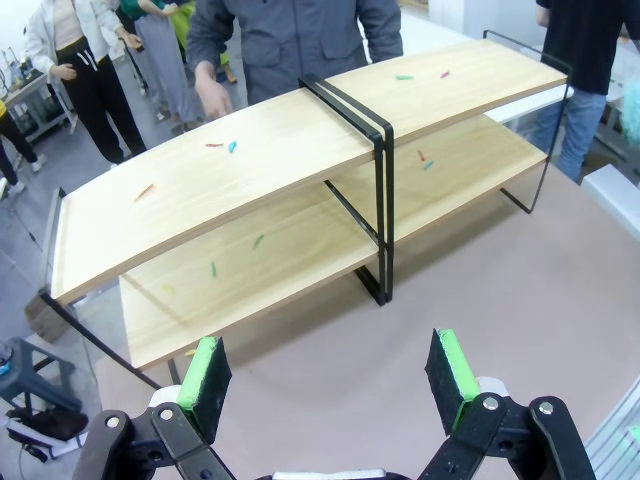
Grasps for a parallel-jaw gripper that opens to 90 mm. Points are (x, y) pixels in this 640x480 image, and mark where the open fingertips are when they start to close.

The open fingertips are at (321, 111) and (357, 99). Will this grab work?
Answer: Yes

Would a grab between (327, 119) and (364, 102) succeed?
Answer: Yes

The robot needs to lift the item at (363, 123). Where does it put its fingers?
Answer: [[317, 112], [369, 104]]

